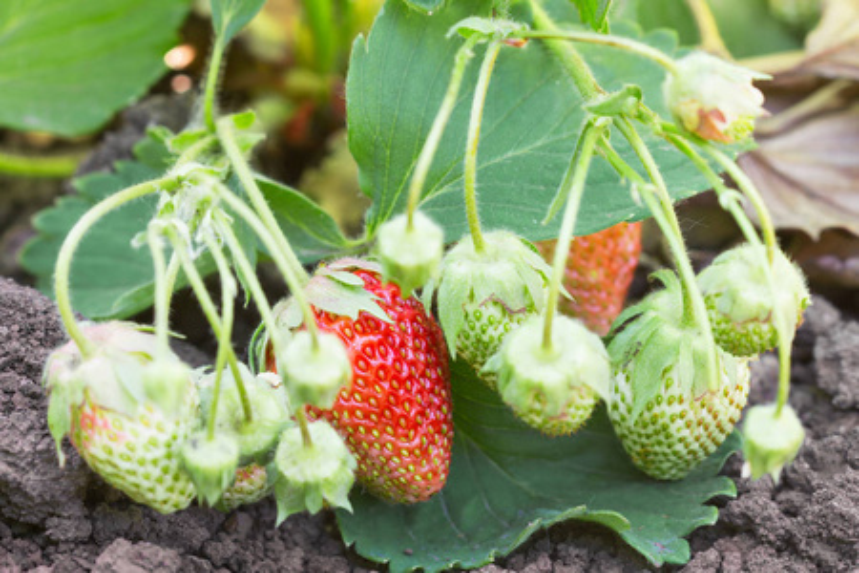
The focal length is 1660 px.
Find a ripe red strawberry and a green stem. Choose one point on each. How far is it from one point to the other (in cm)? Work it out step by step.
Ripe red strawberry: at (384, 381), depth ≈ 24.4 cm
Green stem: at (569, 220), depth ≈ 21.6 cm
Offset in the image plane ≈ 3.3 cm
Depth offset = 24.4 - 21.6 = 2.8 cm
Straight-line distance = sqrt(offset in the image plane^2 + depth offset^2) = sqrt(3.3^2 + 2.8^2) = 4.3 cm
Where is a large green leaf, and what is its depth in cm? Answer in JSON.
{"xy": [113, 235], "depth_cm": 31.2}
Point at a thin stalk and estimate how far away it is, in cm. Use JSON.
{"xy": [676, 247], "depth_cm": 22.3}
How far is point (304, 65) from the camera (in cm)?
37.4
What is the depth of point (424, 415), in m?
0.247
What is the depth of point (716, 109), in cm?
21.6
